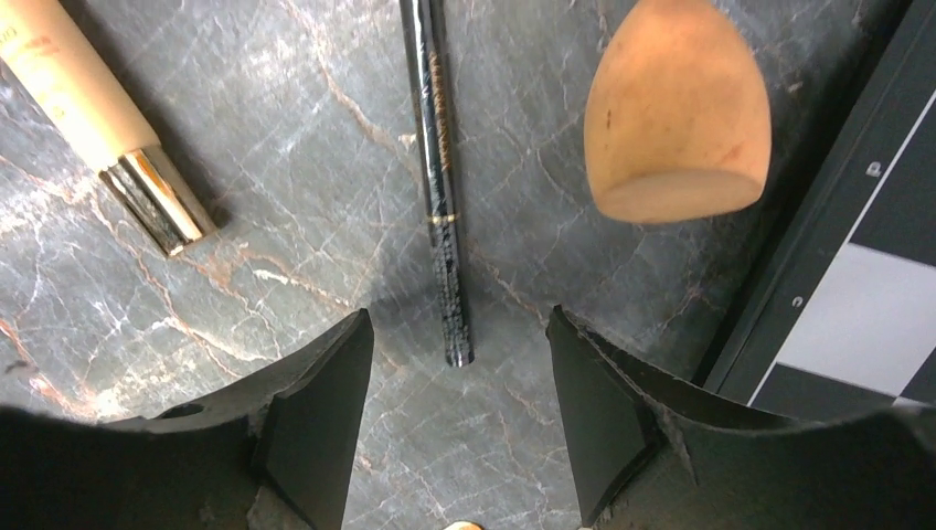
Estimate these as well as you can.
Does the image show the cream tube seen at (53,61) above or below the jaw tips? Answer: Above.
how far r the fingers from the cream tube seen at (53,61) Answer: 13cm.
